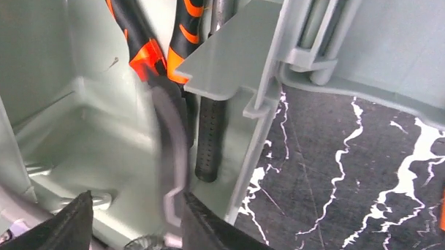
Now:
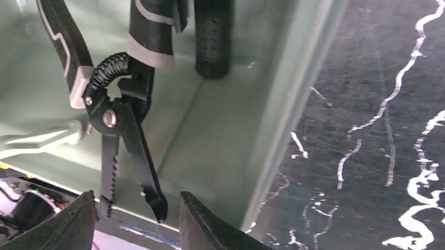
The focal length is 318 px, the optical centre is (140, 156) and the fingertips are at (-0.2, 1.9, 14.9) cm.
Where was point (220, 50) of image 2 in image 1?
[211, 164]
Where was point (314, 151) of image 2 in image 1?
[273, 242]
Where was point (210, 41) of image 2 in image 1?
[206, 156]
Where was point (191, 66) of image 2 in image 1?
[192, 169]
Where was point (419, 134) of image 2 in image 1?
[340, 246]
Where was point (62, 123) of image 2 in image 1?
[98, 194]
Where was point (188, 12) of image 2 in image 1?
[195, 135]
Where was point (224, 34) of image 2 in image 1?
[216, 156]
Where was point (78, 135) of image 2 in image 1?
[108, 205]
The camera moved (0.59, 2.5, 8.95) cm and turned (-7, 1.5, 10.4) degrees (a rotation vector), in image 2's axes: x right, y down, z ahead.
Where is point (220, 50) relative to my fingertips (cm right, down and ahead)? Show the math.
Match in image 1: (211, 164)
Lens distortion: small
Without the rotation = (211, 164) rotated by (7, -1.5, -10.4) degrees = (200, 113)
Parallax in y = 113 − 50 = 63 px
Pixels from centre = 113 − 156 = -43 px
Depth = (focal length × move down − pixels from centre × move ahead) / parallax = (318 × 2.5 − (-43) × 8.95) / 63 = (795 − (-384.85)) / 63 = 1179.85 / 63 = 18.7 cm
Right of the camera = (x − centre x) × depth / focal length = (220 − 140) × 18.7 / 318 = 4.7 cm
Down from the camera = (y − centre y) × depth / focal length = (50 − 156) × 18.7 / 318 = -6.2 cm
Offset = (right, down, depth) − fingertips = (4.7, -6.2, 18.7) − (-0.2, 1.9, 14.9) = (4.9, -8.1, 3.8) cm
If I closed now, would that point be between the fingertips? no
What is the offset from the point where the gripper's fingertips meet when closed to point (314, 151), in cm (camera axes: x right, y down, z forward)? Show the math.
Match in image 1: (273, 242)
Lens distortion: small
Without the rotation = (273, 242) rotated by (7, -1.5, -10.4) degrees = (270, 177)
Parallax in x = 270 − 314 = -44 px
Pixels from centre = 270 − 140 = 130 px
Depth = (focal length × move right − pixels from centre × move ahead) / parallax = (318 × 0.59 − 130 × 8.95) / (-44) = (187.62 − 1163.5) / (-44) = -975.88 / (-44) = 22.2 cm
Right of the camera = (x − centre x) × depth / focal length = (314 − 140) × 22.2 / 318 = 12.1 cm
Down from the camera = (y − centre y) × depth / focal length = (151 − 156) × 22.2 / 318 = -0.3 cm
Offset = (right, down, depth) − fingertips = (12.1, -0.3, 22.2) − (-0.2, 1.9, 14.9) = (12.3, -2.2, 7.3) cm
If I closed now, would that point be between the fingertips? no
